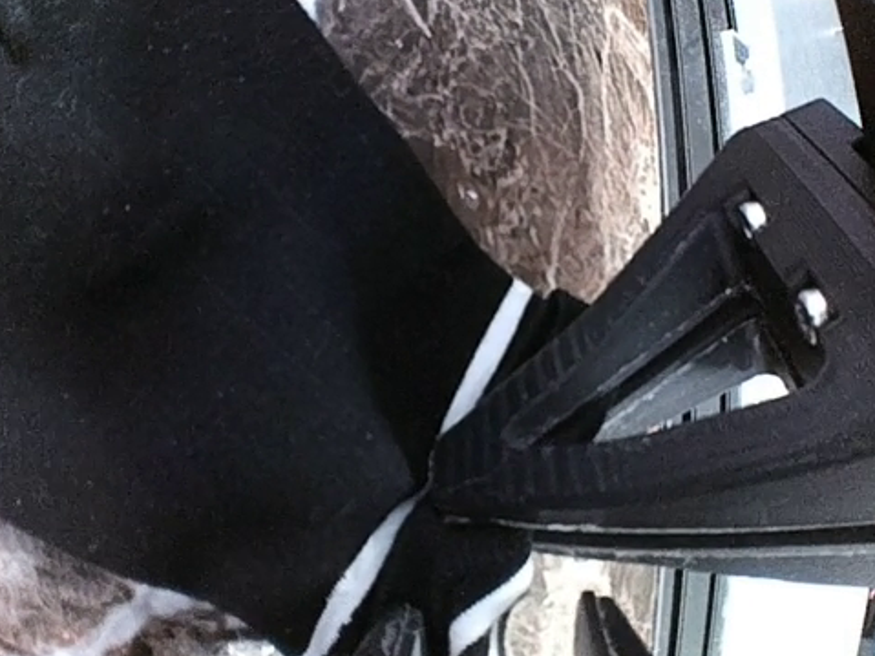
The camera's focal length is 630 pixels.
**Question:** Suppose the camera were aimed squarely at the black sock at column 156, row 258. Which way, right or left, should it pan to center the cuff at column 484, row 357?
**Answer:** right

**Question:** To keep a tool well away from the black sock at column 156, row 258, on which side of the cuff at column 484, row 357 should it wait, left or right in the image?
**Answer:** right

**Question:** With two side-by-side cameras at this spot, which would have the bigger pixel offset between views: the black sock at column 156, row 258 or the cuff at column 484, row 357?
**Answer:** the black sock

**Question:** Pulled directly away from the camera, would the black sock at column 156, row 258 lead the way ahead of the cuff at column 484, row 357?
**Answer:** no

